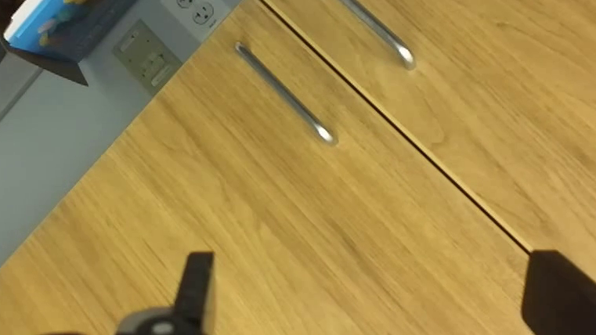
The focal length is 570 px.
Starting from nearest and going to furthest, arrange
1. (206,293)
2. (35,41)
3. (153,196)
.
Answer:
(206,293) < (153,196) < (35,41)

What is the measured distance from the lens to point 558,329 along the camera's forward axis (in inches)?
5.69

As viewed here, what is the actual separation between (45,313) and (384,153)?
324mm

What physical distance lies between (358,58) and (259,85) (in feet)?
0.261

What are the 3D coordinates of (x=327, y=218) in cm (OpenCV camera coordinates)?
(2.2, 3.9, 43.2)

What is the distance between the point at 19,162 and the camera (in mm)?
986

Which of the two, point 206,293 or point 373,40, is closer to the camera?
point 206,293

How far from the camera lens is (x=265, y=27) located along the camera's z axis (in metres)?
0.463

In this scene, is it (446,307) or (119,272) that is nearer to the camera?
(446,307)

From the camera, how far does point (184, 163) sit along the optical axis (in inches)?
18.46

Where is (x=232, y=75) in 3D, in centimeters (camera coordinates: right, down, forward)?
(-5.3, -7.4, 46.6)

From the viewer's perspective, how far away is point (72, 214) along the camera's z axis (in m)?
0.492

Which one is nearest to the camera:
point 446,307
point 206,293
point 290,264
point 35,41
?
point 206,293

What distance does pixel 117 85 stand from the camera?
3.081 feet

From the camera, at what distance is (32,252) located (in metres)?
0.499

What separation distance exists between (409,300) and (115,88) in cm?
69.1

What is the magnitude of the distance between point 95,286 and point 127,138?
0.130m

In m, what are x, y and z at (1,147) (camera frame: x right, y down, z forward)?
(-0.530, -0.036, 0.996)

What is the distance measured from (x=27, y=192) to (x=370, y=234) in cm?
77.0

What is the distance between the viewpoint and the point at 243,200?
45.1 centimetres

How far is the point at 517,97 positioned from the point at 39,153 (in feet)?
2.727

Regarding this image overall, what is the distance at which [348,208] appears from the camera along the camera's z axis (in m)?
0.429

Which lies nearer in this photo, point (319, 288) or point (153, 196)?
point (319, 288)
